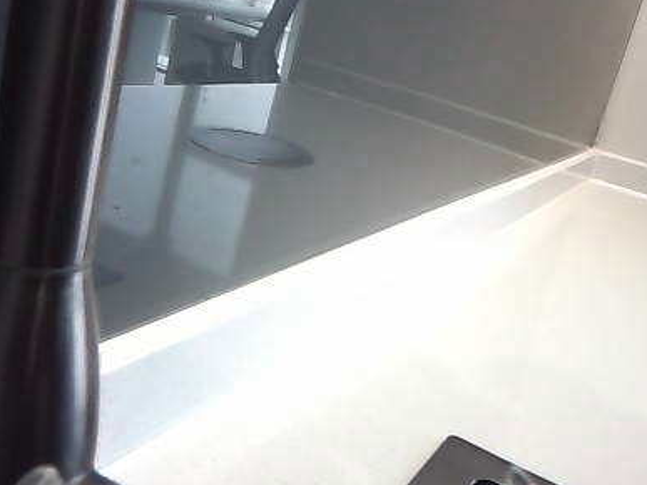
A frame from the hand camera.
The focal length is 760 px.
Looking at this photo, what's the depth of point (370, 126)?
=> 512 mm
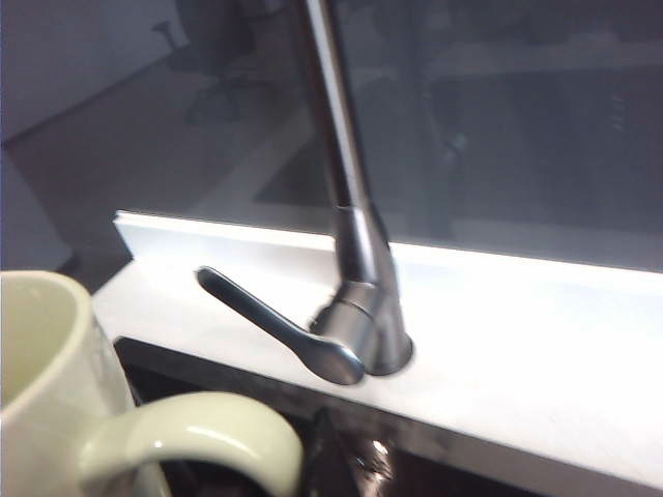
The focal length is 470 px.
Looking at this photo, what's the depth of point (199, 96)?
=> 385 mm
